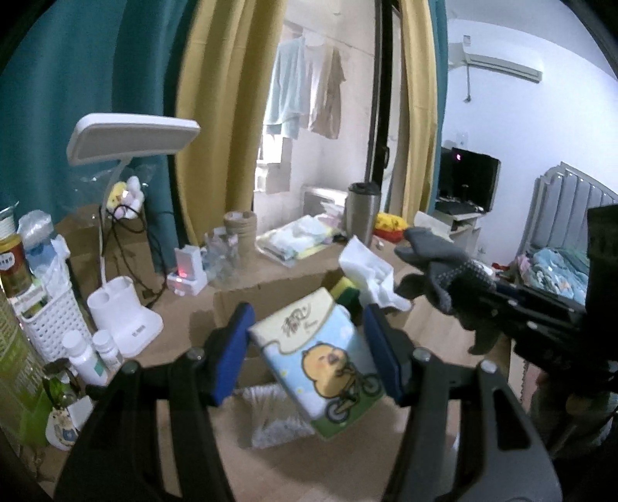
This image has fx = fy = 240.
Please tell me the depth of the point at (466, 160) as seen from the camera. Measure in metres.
1.511 m, roughly.

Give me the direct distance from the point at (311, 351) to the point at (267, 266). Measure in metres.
Around 0.433 m, point to point.

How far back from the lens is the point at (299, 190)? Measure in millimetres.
Depth: 2437 mm.

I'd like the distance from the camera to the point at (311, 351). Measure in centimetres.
Somewhere near 9.6 cm.

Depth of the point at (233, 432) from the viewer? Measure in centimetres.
I'd say 18.6 cm.

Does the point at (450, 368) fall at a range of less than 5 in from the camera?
yes

